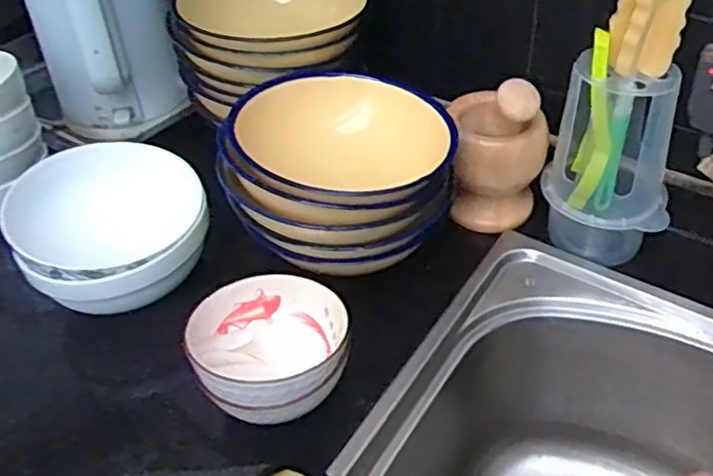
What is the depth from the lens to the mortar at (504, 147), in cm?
64.2
